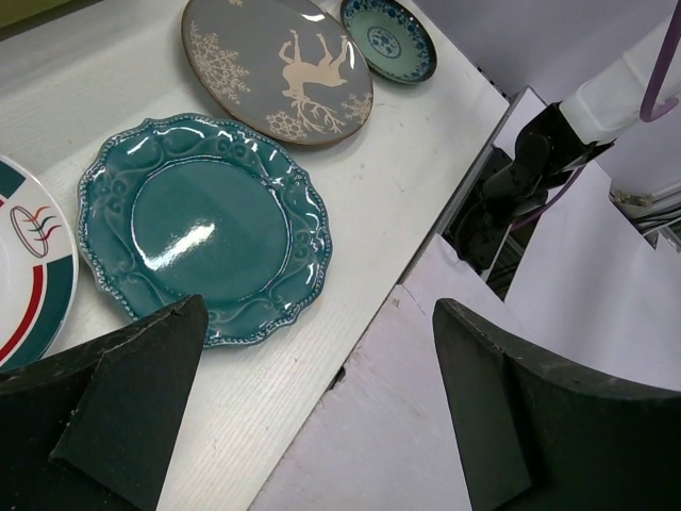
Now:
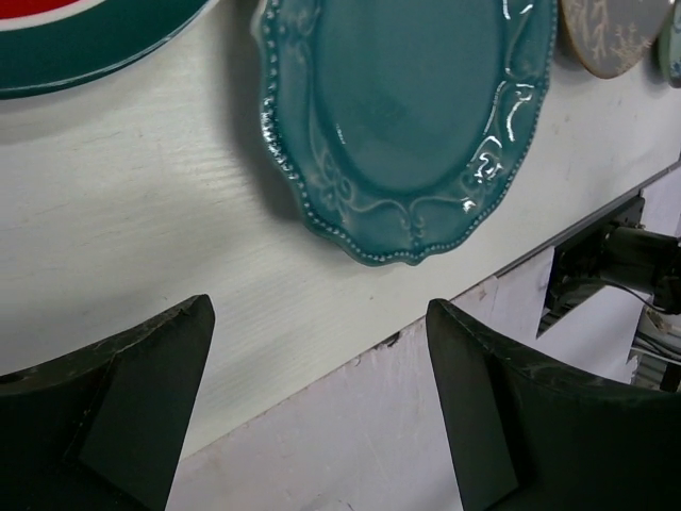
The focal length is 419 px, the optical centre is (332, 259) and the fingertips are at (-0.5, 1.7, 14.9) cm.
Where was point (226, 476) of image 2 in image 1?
out of view
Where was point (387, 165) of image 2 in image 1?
[235, 285]
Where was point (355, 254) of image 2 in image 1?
[241, 343]
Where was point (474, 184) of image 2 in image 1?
[304, 253]
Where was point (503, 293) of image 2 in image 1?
[418, 289]
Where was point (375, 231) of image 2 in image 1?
[248, 323]
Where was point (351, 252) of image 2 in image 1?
[237, 344]
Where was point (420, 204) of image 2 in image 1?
[275, 288]
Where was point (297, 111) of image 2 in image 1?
[147, 299]
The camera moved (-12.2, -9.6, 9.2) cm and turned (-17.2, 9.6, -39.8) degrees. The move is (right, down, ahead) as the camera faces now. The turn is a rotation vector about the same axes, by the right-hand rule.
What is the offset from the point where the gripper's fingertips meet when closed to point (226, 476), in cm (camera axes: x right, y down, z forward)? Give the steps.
Same point in image 1: out of view, so can't triangulate
Estimated depth ≈ 22.7 cm
Right of the camera ≈ -5.8 cm
Down from the camera ≈ 11.9 cm
Offset = (right, down, depth) − fingertips = (-5.8, 11.9, 22.7) − (-0.5, 1.7, 14.9) = (-5.3, 10.2, 7.8) cm
Between the fingers? no
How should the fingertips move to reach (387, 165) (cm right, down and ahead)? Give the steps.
Same point in image 1: (235, 285)
Lens distortion: small
Without the rotation = (235, 285) rotated by (17.2, -9.6, 39.8) degrees = (207, 63)
Parallax in x = 207 − 387 = -180 px
Pixels from centre = 207 − 332 = -125 px
Depth = (focal length × move right − pixels from centre × move ahead) ÷ parallax = (419 × (-12.2) − (-125) × 9.2) ÷ (-180) = (-5111.8 − (-1150)) ÷ (-180) = -3961.8 ÷ (-180) = 22.0 cm
Right of the camera = (x − centre x) × depth ÷ focal length = (387 − 332) × 22.0 ÷ 419 = 2.9 cm
Down from the camera = (y − centre y) × depth ÷ focal length = (165 − 259) × 22.0 ÷ 419 = -4.9 cm
Offset = (right, down, depth) − fingertips = (2.9, -4.9, 22.0) − (-0.5, 1.7, 14.9) = (3.4, -6.6, 7.1) cm
Between the fingers? no
